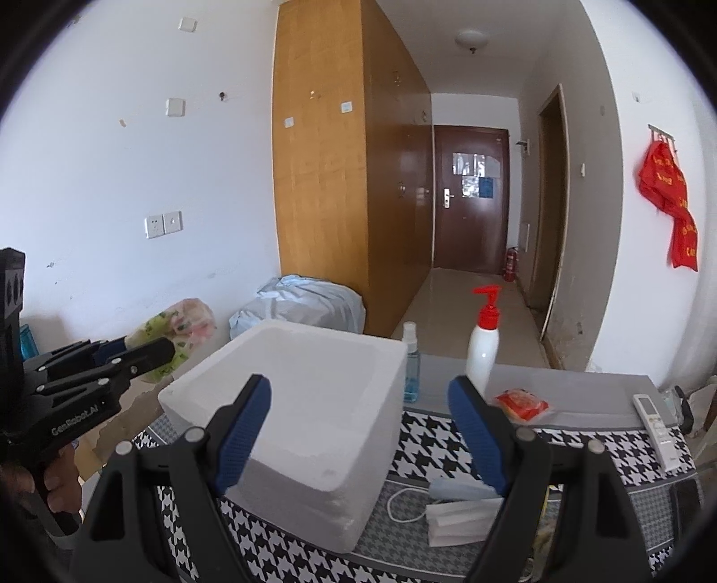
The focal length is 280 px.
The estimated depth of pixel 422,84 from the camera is 7.6 ft.
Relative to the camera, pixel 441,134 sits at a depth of 10.0 ft.
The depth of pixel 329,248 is 4.9 ft.
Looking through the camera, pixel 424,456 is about 1.0 ft away.
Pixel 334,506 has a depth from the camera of 0.4 ft.
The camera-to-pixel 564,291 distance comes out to 4.9 ft.
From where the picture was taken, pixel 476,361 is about 1.0 ft away.
